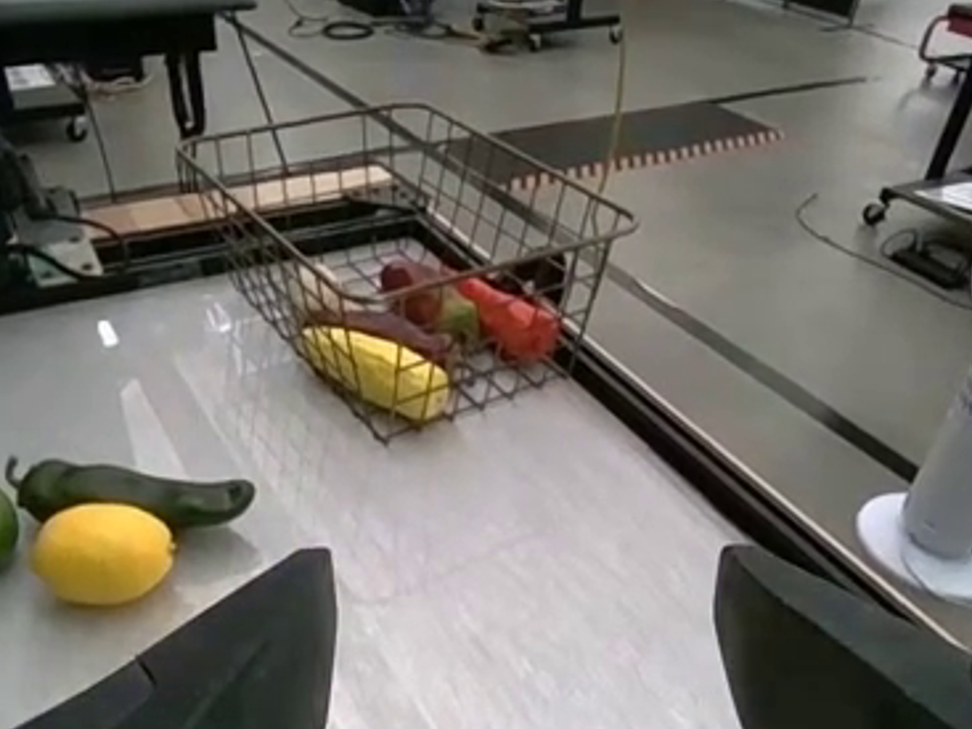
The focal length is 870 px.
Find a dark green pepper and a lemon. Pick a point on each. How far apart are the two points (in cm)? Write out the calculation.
Dark green pepper: at (133, 494), depth ≈ 46.7 cm
Lemon: at (99, 558), depth ≈ 42.3 cm
Difference in the image plane ≈ 2.9 cm
Depth difference = 46.7 - 42.3 = 4.4 cm
Total distance = sqrt(difference in the image plane^2 + depth difference^2) = sqrt(2.9^2 + 4.4^2) = 5.3 cm
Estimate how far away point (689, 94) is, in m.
4.083
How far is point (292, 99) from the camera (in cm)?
348.2
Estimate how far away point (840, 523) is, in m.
1.739
